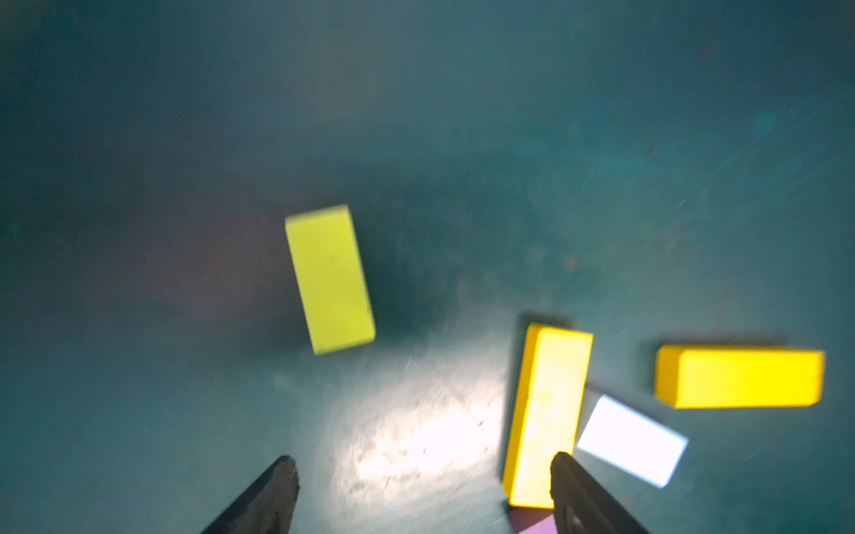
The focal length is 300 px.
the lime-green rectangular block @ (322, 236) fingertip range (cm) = 9.5
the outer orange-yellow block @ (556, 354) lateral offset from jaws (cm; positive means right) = 7.1
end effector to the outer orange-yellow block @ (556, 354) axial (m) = 0.063
